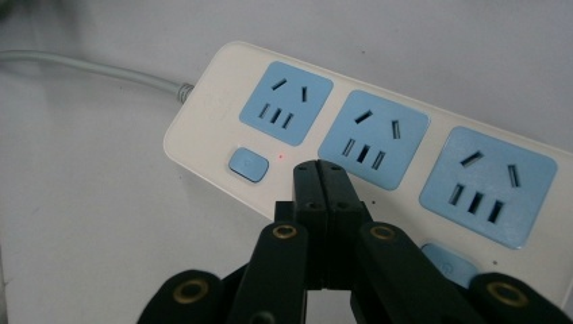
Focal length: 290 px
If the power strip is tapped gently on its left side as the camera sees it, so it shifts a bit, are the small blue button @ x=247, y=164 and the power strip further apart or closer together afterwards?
further apart

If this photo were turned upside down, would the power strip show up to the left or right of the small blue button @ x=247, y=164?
left

